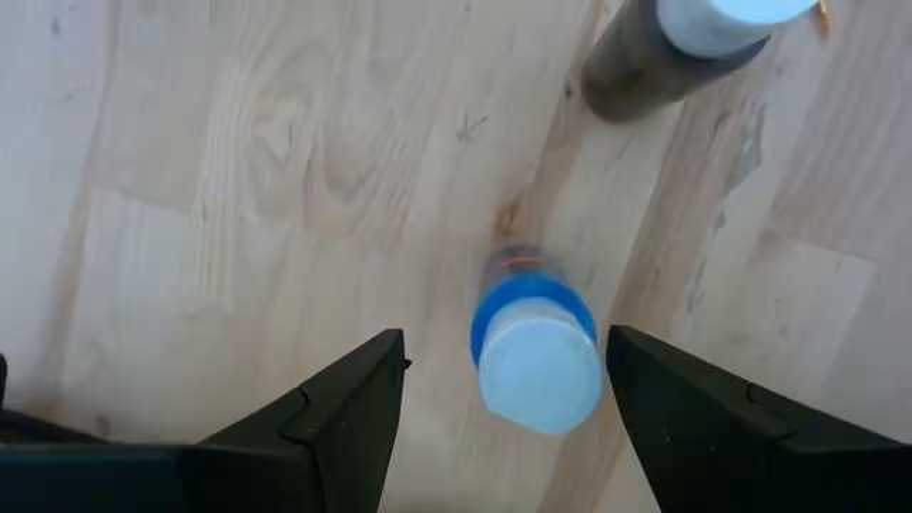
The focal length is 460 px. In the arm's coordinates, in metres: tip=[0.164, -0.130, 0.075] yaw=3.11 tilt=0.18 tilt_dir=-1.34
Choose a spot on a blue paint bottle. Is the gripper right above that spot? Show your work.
Blue paint bottle: at (535, 355)
Going straight down, the gripper lands at: (502, 341)
Gap right in the image: about 0.006 m
Gap up in the image: about 0.003 m
Image right, in the arm's axes = (cos(yaw), sin(yaw)) = (cos(3.11), sin(3.11)) = (-1.000, 0.032)
Image up, in the arm's axes = (-sin(yaw), cos(yaw)) = (-0.032, -1.000)
Move = gap right * image right + gap up * image up = 0.006 * (-1.000, 0.032) + 0.003 * (-0.032, -1.000) = (-0.006, -0.003) m
New position = tip + move = (0.164, -0.130) + (-0.006, -0.003) = (0.158, -0.133) m
Distance to move = sqrt((-0.006)^2 + (-0.003)^2) = 0.007 m
Lined up (within 0.02 m)? 0.007 < 0.02, so yes
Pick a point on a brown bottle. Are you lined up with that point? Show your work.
Brown bottle: at (670, 57)
Going straight down, the gripper lands at: (502, 341)
Gap right in the image: about 0.038 m
Gap up in the image: about 0.066 m
Image right, in the arm's axes = (cos(yaw), sin(yaw)) = (cos(3.11), sin(3.11)) = (-1.000, 0.032)
Image up, in the arm's axes = (-sin(yaw), cos(yaw)) = (-0.032, -1.000)
Move = gap right * image right + gap up * image up = 0.038 * (-1.000, 0.032) + 0.066 * (-0.032, -1.000) = (-0.040, -0.065) m
New position = tip + move = (0.164, -0.130) + (-0.040, -0.065) = (0.124, -0.195) m
Distance to move = sqrt((-0.040)^2 + (-0.065)^2) = 0.076 m
Lined up (within 0.02 m)? 0.076 >= 0.02, so no
